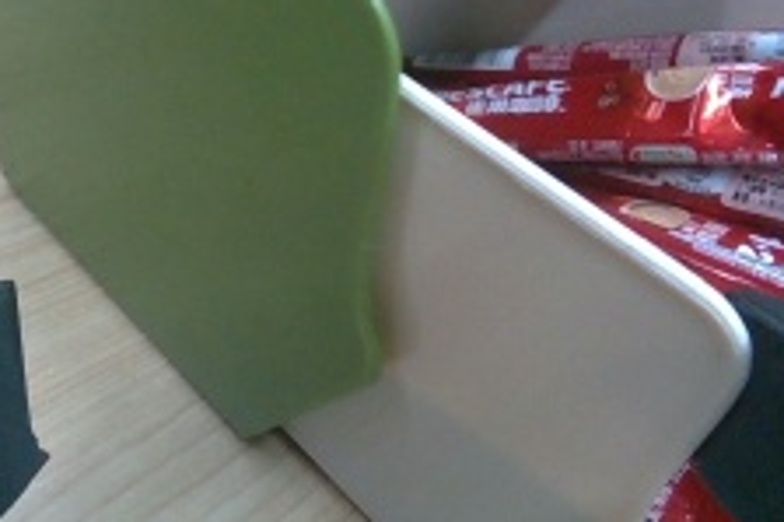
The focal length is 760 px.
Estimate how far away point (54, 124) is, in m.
0.188
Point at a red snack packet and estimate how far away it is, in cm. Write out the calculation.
Pixel: (736, 113)
Edge pixels: (689, 71), (689, 162)
Size in pixels = 162 − 71 = 91 px
Actual size ≈ 1.9 cm
Depth = focal length × actual size ÷ size in pixels = 760 × 1.9 ÷ 91 = 15.9 cm
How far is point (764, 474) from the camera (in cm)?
7.6
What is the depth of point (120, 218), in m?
0.184
